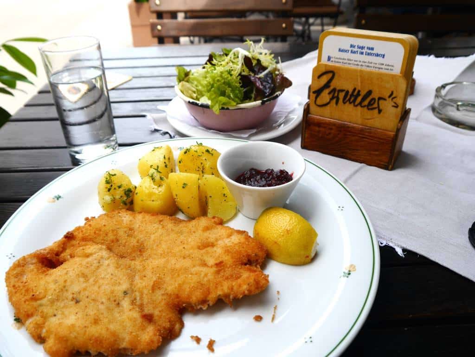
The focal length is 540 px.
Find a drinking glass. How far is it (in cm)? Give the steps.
Position in the image: (80, 96)
Opposite edges: (66, 37), (94, 158)
Size in the image = sqrt((94 - 66)**2 + (158 - 37)**2) = 124 px
True size ~ 13.7 cm
Depth = focal length * true size / size in the image = 540 * 13.7 / 124 = 59.7 cm
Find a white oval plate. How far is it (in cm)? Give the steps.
Position in the image: (255, 136)
Opposite edges: (176, 129), (299, 123)
Size in the image = sqrt((299 - 176)**2 + (129 - 123)**2) = 123 px
True size ~ 14.9 cm
Depth = focal length * true size / size in the image = 540 * 14.9 / 123 = 65.4 cm
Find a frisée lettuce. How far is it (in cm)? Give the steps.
Position in the image: (234, 77)
Opposite edges: (178, 86), (280, 70)
Size in the image = sqrt((280 - 178)**2 + (86 - 70)**2) = 103 px
True size ~ 12.7 cm
Depth = focal length * true size / size in the image = 540 * 12.7 / 103 = 66.6 cm
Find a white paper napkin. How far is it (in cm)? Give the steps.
Position in the image: (272, 120)
Opposite edges: (159, 109), (300, 103)
Size in the image = sqrt((300 - 159)**2 + (109 - 103)**2) = 141 px
True size ~ 17.9 cm
Depth = focal length * true size / size in the image = 540 * 17.9 / 141 = 68.6 cm
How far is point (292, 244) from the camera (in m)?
0.47
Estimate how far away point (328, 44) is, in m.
0.57
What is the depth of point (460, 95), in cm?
70.9
